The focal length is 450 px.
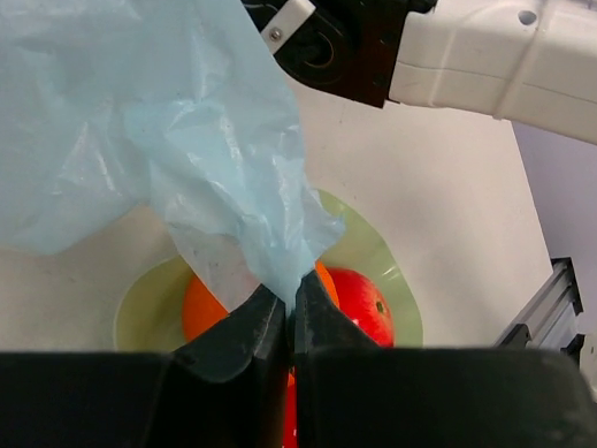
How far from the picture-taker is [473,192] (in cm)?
54.4

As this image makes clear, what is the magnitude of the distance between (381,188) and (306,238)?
31.3cm

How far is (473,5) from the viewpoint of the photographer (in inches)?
6.88

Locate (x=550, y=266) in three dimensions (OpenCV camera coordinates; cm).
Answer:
(38.5, 6.5, 67.1)

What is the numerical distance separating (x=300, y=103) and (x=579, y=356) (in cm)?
35.0

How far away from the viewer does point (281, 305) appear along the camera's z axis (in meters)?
0.109

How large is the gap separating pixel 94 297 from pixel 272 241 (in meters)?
0.166

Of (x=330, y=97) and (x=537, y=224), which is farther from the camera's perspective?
(x=537, y=224)

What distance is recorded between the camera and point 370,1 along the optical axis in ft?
0.581

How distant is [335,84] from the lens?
0.683 ft

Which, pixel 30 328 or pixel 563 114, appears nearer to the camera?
pixel 563 114

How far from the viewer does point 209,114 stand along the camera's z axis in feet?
0.418

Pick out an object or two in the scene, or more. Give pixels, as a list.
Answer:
- film [122,114]

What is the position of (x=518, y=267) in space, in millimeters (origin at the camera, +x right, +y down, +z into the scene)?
(296, 59, 593)

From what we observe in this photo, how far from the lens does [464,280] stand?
49.3 cm

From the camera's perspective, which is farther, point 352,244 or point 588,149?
point 588,149

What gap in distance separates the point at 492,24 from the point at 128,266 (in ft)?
0.712

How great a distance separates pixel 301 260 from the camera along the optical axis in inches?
4.62
